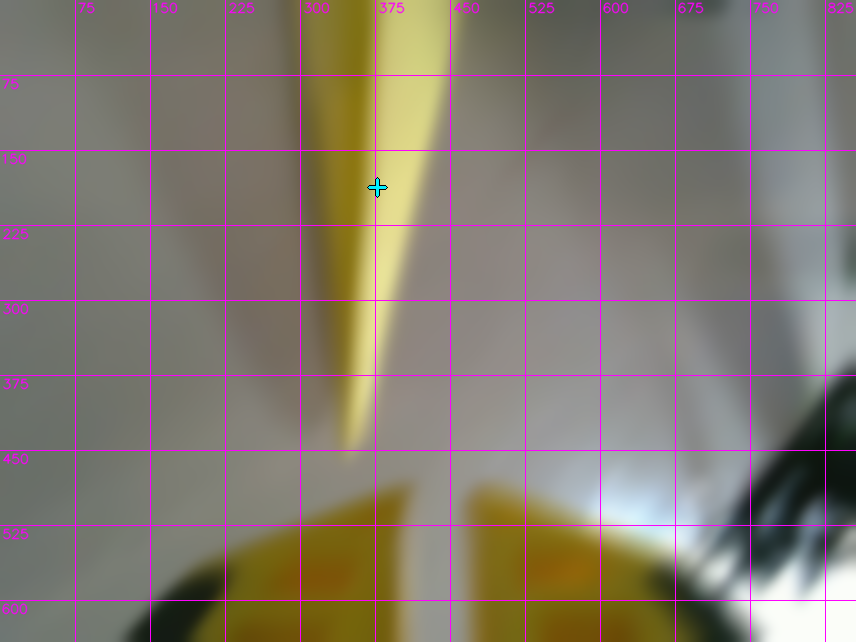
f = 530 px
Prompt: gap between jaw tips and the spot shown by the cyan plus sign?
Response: 8.3 cm

